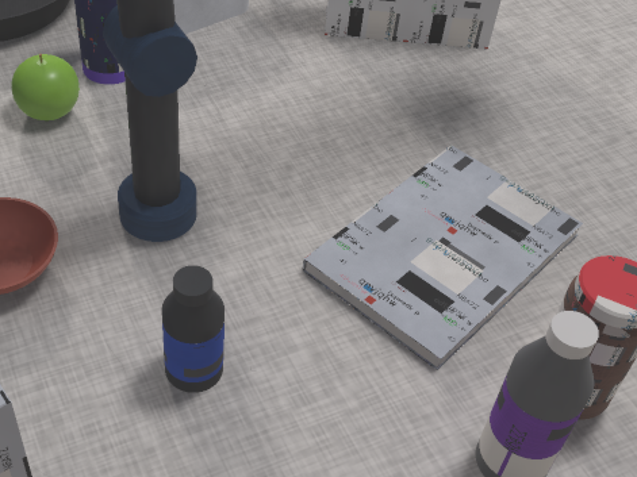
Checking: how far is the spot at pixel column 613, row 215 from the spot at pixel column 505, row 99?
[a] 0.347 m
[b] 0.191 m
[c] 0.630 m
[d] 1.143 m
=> [b]
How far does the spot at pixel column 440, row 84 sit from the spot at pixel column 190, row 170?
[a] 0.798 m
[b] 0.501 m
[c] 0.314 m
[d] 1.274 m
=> [c]
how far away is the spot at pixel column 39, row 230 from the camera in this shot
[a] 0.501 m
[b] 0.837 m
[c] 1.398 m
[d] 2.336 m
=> [b]
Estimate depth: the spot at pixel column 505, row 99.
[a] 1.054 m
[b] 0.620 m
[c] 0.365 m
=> [a]
